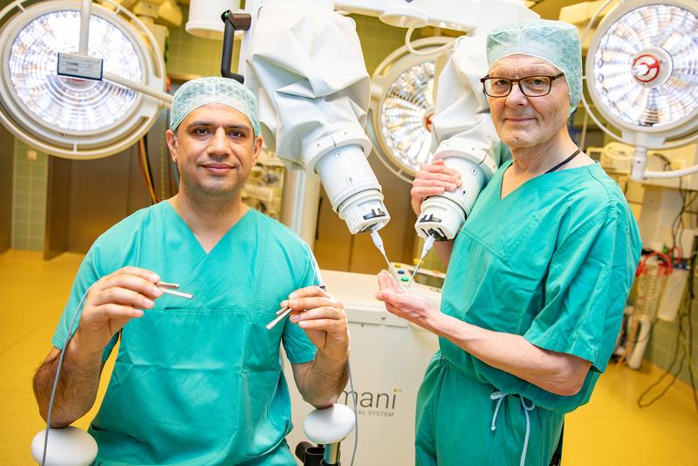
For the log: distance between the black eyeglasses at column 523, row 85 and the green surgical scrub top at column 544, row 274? 0.39 m.
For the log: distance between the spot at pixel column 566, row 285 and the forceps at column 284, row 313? 0.56 m.
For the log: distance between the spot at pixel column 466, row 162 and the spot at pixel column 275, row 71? 0.48 m.
